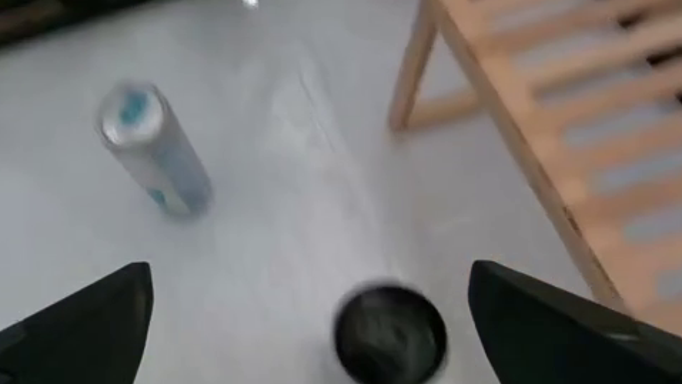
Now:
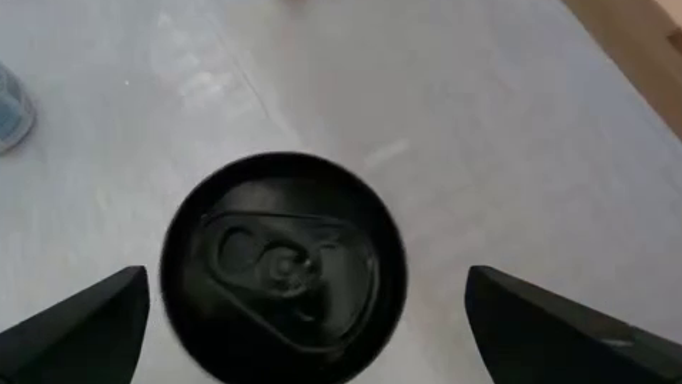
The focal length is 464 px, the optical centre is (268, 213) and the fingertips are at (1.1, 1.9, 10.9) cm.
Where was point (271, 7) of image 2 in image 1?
[381, 140]
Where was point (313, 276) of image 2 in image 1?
[404, 345]
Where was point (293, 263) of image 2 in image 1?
[394, 336]
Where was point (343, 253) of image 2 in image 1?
[418, 335]
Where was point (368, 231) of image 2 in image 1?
[432, 327]
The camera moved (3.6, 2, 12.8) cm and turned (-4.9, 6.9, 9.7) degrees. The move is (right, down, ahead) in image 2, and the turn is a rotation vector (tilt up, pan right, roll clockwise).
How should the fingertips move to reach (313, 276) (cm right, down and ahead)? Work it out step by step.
In image 1: (404, 345)
Lens distortion: too large to triangulate
Depth by eye ≈ 10.3 cm
Right of the camera = (x - centre x) × depth / focal length = (313 - 268) × 10.3 / 464 = 1.0 cm
Down from the camera = (y - centre y) × depth / focal length = (276 - 213) × 10.3 / 464 = 1.4 cm
From the fingertips = (right, down, depth) - fingertips = (1.0, 1.4, 10.3) - (1.1, 1.9, 10.9) = (-0.1, -0.5, -0.6) cm
Would the fingertips close on that exact spot? yes
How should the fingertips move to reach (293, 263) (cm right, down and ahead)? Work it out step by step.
In image 1: (394, 336)
Lens distortion: small
Without the rotation = (394, 336) rotated by (4.9, -6.9, -9.7) degrees = (349, 275)
Parallax in x = 349 - 293 = 56 px
Pixels from centre = 349 - 268 = 81 px
Depth = (focal length × move right - pixels from centre × move ahead) / parallax = (464 × 3.6 - 81 × 12.8) / 56 = (1670.4 - 1036.8) / 56 = 633.6 / 56 = 11.3 cm
Right of the camera = (x - centre x) × depth / focal length = (293 - 268) × 11.3 / 464 = 0.6 cm
Down from the camera = (y - centre y) × depth / focal length = (263 - 213) × 11.3 / 464 = 1.2 cm
From the fingertips = (right, down, depth) - fingertips = (0.6, 1.2, 11.3) - (1.1, 1.9, 10.9) = (-0.5, -0.7, 0.4) cm
Would the fingertips close on that exact spot? yes
